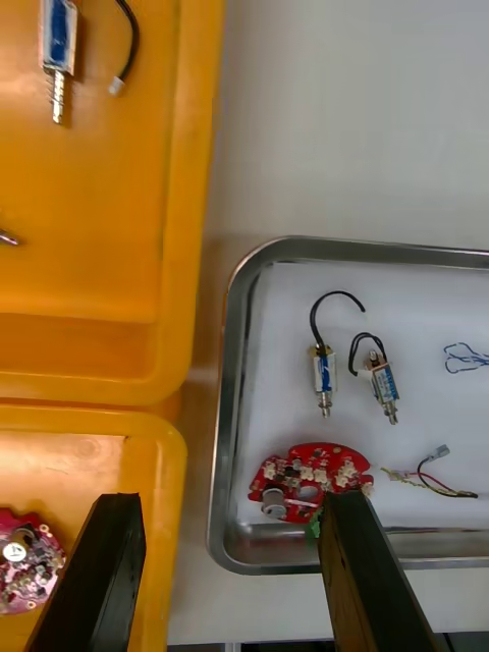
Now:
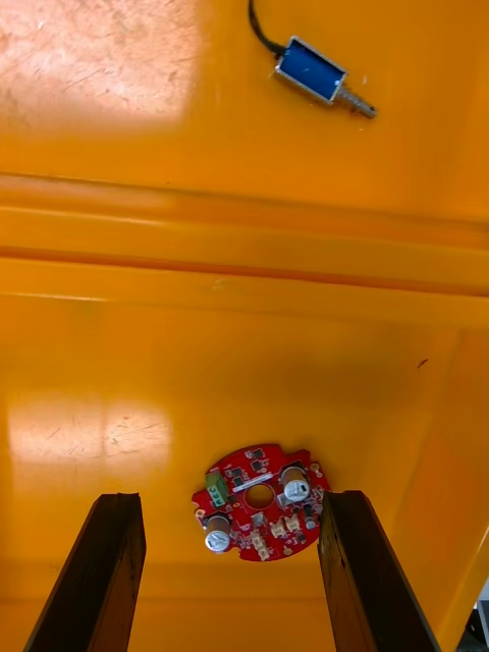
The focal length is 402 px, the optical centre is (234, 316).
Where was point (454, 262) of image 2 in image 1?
[24, 383]
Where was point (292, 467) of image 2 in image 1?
[22, 528]
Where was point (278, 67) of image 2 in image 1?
out of view
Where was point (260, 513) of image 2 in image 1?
out of view
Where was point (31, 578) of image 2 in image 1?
out of view
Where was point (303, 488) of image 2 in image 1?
[19, 550]
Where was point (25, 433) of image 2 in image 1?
out of view
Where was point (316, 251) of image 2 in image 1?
out of view
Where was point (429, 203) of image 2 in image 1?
[96, 310]
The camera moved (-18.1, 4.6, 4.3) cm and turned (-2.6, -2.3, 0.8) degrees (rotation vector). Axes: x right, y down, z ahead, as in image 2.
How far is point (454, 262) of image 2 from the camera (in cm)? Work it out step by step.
Match in image 1: (24, 383)
Lens distortion: small
Corrected for the turn = (24, 383) rotated by (2.6, 2.3, -0.8) degrees = (46, 366)
Shift in x = 46 − 454 = -408 px
Pixels from centre = 46 − 234 = -188 px
Depth = (focal length × move right − pixels from centre × move ahead) ÷ shift = (402 × (-18.1) − (-188) × 4.3) ÷ (-408) = (-7276.2 − (-808.4)) ÷ (-408) = -6467.8 ÷ (-408) = 15.9 cm
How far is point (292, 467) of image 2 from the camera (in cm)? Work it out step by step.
Match in image 1: (22, 528)
Lens distortion: small
Corrected for the turn = (22, 528) rotated by (2.6, 2.3, -0.8) degrees = (49, 504)
Shift in x = 49 − 292 = -243 px
Pixels from centre = 49 − 234 = -185 px
Depth = (focal length × move right − pixels from centre × move ahead) ÷ shift = (402 × (-18.1) − (-185) × 4.3) ÷ (-243) = (-7276.2 − (-795.5)) ÷ (-243) = -6480.7 ÷ (-243) = 26.7 cm
